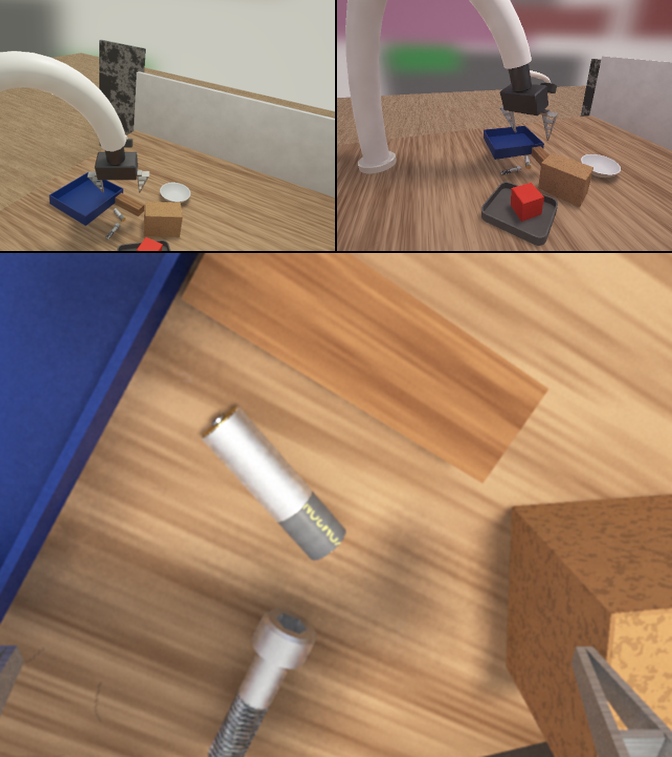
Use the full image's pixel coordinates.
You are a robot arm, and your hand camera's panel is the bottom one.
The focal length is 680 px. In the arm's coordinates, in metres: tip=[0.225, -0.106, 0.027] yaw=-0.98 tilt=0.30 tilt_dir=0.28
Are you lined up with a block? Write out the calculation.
Block: at (361, 337)
Going straight down, the gripper lands at: (294, 505)
Gap right in the image ≈ 0.019 m
Gap up in the image ≈ 0.048 m
Image right, in the arm's axes = (cos(yaw), sin(yaw)) = (cos(-0.98), sin(-0.98)) = (0.557, -0.830)
Image up, in the arm's axes = (-sin(yaw), cos(yaw)) = (0.830, 0.557)
Move = gap right × image right + gap up × image up = 0.019 × (0.557, -0.830) + 0.048 × (0.830, 0.557) = (0.050, 0.011) m
Target = tip + move = (0.225, -0.106) + (0.050, 0.011) = (0.275, -0.095) m
Distance to move = √(0.050² + 0.011²) = 0.051 m
Lined up (within 0.02 m)? 0.051 ≥ 0.02, so no
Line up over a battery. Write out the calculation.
Battery: at (275, 483)
Going straight down, the gripper lands at: (294, 505)
Gap right in the image ≈ -0.005 m
Gap up in the image ≈ 0.007 m
Image right, in the arm's axes = (cos(yaw), sin(yaw)) = (cos(-0.98), sin(-0.98)) = (0.557, -0.830)
Image up, in the arm's axes = (-sin(yaw), cos(yaw)) = (0.830, 0.557)
Move = gap right × image right + gap up × image up = -0.005 × (0.557, -0.830) + 0.007 × (0.830, 0.557) = (0.003, 0.008) m
Target = tip + move = (0.225, -0.106) + (0.003, 0.008) = (0.228, -0.098) m
Distance to move = √(0.003² + 0.008²) = 0.009 m
Already lined up (within 0.02 m)? 0.009 < 0.02, so yes
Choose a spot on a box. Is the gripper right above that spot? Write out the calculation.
Box: at (651, 623)
Going straight down, the gripper lands at: (294, 505)
Gap right in the image ≈ 0.080 m
Gap up in the image ≈ -0.010 m
Image right, in the arm's axes = (cos(yaw), sin(yaw)) = (cos(-0.98), sin(-0.98)) = (0.557, -0.830)
Image up, in the arm's axes = (-sin(yaw), cos(yaw)) = (0.830, 0.557)
Move = gap right × image right + gap up × image up = 0.080 × (0.557, -0.830) + (-0.010) × (0.830, 0.557) = (0.036, -0.072) m
Target = tip + move = (0.225, -0.106) + (0.036, -0.072) = (0.261, -0.178) m
Distance to move = √(0.036² + (-0.072)²) = 0.080 m
Lined up (within 0.02 m)? 0.080 ≥ 0.02, so no
